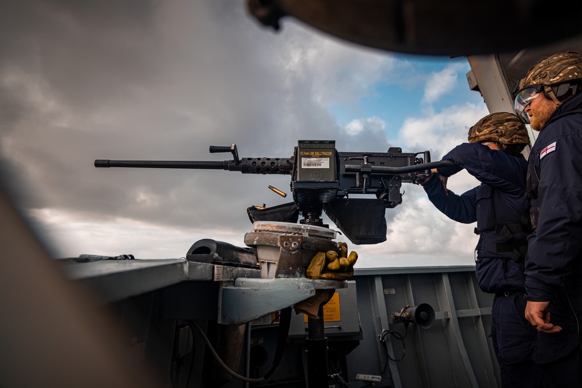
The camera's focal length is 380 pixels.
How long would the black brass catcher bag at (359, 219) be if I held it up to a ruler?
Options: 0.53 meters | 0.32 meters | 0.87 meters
0.32 meters
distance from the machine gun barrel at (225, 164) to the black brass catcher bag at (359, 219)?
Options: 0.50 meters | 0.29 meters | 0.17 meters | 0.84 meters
0.84 meters
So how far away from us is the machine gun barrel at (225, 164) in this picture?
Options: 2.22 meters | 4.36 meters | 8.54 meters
2.22 meters
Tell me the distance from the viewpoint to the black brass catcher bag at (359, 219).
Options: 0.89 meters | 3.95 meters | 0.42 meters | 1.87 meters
1.87 meters
